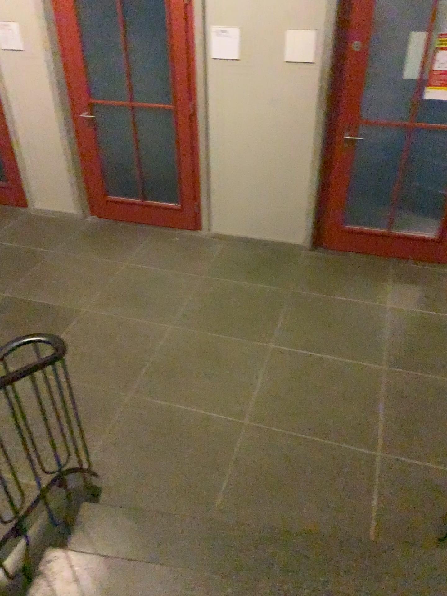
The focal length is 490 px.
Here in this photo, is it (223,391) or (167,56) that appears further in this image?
(167,56)

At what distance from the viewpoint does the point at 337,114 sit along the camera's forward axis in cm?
371

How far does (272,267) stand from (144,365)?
149 cm

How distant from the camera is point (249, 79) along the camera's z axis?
370 cm

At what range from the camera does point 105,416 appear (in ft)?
9.47

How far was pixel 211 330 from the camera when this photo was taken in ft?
11.5

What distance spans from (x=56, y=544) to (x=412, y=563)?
1493 mm

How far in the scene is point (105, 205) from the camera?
4785 mm

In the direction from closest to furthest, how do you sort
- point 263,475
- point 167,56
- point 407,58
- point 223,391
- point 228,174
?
point 263,475 → point 223,391 → point 407,58 → point 167,56 → point 228,174

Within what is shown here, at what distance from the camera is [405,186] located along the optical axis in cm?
383

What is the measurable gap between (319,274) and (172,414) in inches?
71.5

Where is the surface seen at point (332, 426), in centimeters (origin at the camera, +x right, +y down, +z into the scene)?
(62, 76, 280)

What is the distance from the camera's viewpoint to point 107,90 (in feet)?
13.6

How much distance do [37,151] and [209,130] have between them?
1.72 metres

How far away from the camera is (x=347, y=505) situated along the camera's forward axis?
2.38 metres

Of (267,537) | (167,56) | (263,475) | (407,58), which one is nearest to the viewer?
(267,537)

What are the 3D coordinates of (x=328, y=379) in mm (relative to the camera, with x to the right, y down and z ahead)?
(661, 549, 3092)

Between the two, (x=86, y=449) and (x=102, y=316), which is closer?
(x=86, y=449)

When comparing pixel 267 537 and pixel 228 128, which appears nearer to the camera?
pixel 267 537

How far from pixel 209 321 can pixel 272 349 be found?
21.0 inches

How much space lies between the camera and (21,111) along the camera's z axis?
4.39m

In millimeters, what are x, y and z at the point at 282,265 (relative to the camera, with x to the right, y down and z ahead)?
(500, -221, 4184)

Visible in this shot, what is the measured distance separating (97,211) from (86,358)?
6.51 feet
